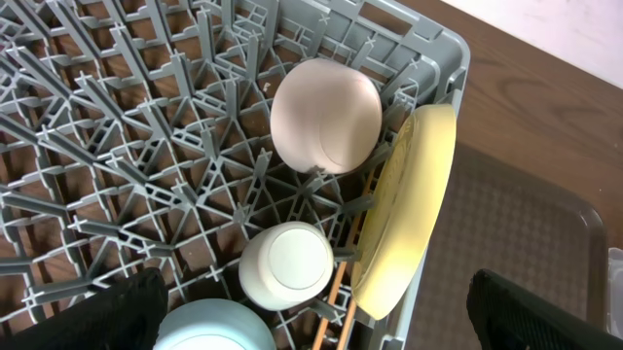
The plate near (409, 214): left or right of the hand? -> Right, that's it.
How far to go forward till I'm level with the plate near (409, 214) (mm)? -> Estimated 91 mm.
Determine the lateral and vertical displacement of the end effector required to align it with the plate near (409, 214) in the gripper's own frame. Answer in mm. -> Move 59 mm right and 33 mm down.
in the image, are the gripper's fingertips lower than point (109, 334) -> No.
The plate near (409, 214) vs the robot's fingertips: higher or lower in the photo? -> The plate near (409, 214) is higher in the photo.
